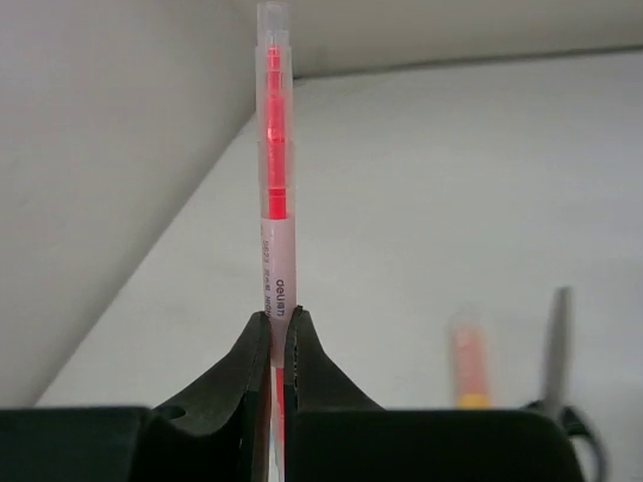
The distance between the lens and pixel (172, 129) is 74.9 cm.
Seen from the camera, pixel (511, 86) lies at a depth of 54.3 cm.
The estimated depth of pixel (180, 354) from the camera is 53.5 cm.
